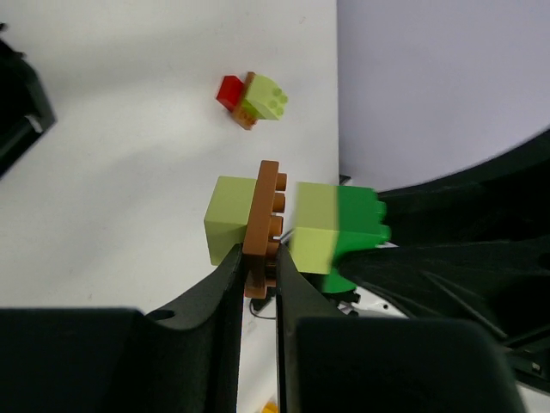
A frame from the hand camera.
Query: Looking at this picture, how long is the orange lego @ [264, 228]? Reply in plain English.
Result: End to end, the orange lego @ [264, 228] spans about 2.6 inches.
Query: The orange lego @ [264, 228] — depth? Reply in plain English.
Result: The estimated depth of the orange lego @ [264, 228] from the camera is 5.4 inches.
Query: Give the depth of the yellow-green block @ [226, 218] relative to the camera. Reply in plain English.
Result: The z-distance from the camera to the yellow-green block @ [226, 218] is 5.6 inches.
